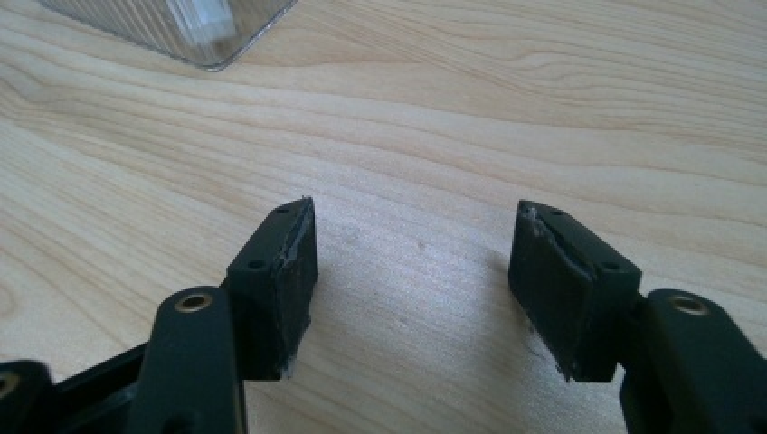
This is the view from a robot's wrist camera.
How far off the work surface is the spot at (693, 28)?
0.0 cm

